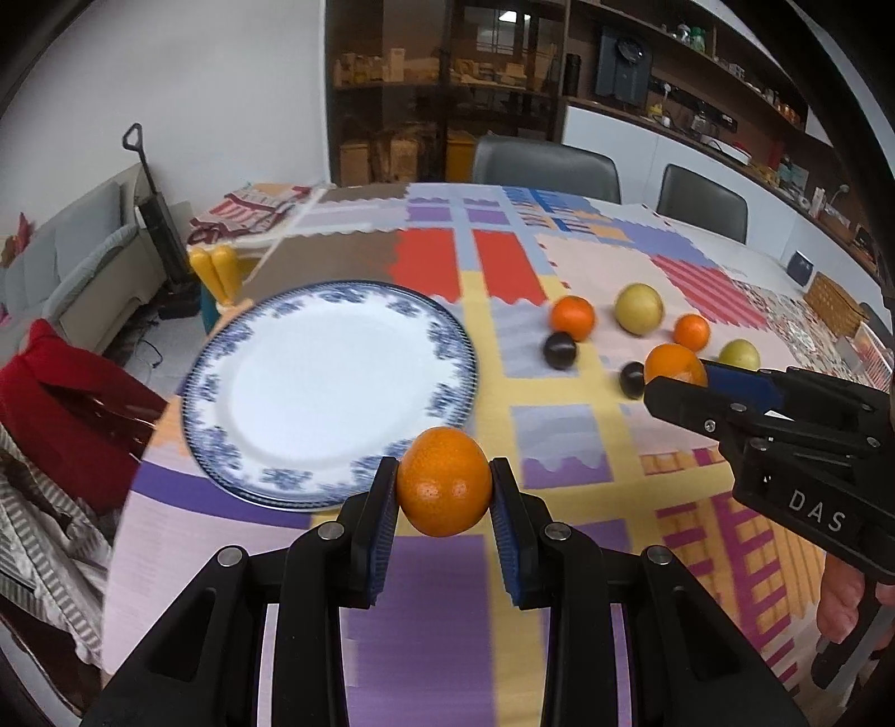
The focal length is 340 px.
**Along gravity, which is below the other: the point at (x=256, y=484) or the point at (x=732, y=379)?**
the point at (x=256, y=484)

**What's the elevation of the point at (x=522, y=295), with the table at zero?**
0.0cm

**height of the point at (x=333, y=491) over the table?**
1.6cm

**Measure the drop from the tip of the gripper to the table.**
6.0cm

